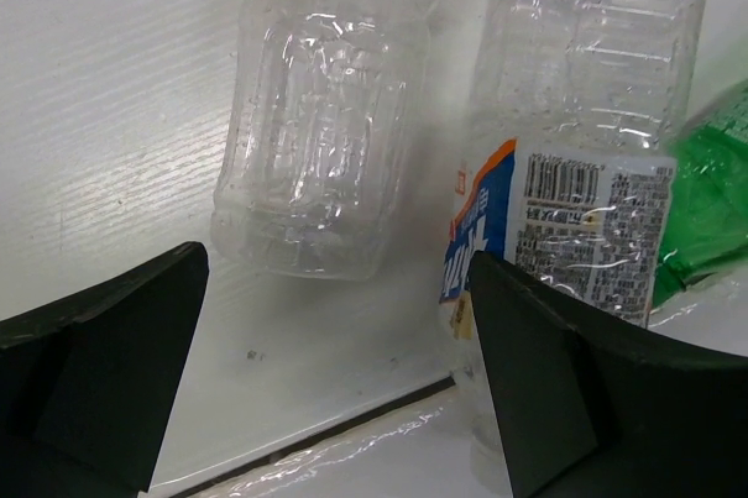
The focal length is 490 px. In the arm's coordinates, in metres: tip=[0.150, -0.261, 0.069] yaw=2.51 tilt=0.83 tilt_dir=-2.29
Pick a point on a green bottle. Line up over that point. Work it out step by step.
Green bottle: pixel (707, 232)
Where the gripper would land: (329, 237)
Gap right in the image ≈ 0.152 m
Gap up in the image ≈ 0.004 m
Image right, in the arm's axes = (cos(yaw), sin(yaw)) = (cos(2.51), sin(2.51)) = (-0.807, 0.590)
Image up, in the arm's axes = (-sin(yaw), cos(yaw)) = (-0.590, -0.807)
Move = gap right * image right + gap up * image up = 0.152 * (-0.807, 0.590) + 0.004 * (-0.590, -0.807) = (-0.125, 0.086) m
Target = tip + move = (0.150, -0.261) + (-0.125, 0.086) = (0.025, -0.175) m
Length of the move = sqrt((-0.125)^2 + 0.086^2) = 0.152 m
Lined up to begin with (within 0.02 m)? 0.152 >= 0.02, so no
